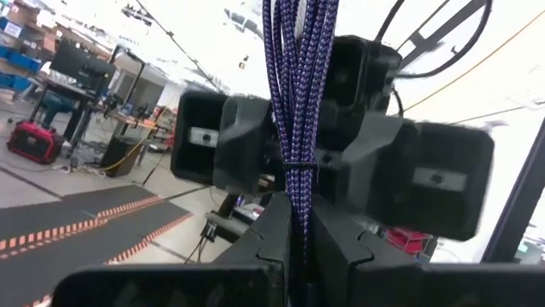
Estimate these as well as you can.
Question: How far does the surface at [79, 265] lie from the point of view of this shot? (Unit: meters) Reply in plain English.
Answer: The surface at [79, 265] sits 1.90 m from the camera.

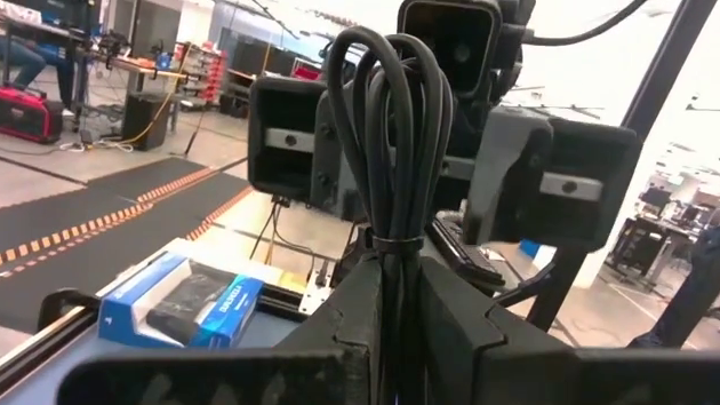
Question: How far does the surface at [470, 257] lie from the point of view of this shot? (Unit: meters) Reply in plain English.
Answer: The surface at [470, 257] sits 1.04 m from the camera.

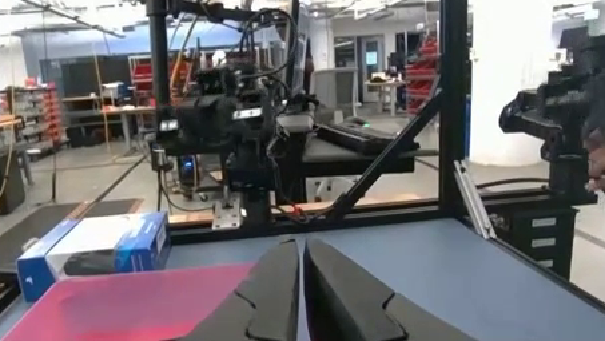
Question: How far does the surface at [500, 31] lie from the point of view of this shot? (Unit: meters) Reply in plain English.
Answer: The surface at [500, 31] sits 3.45 m from the camera.

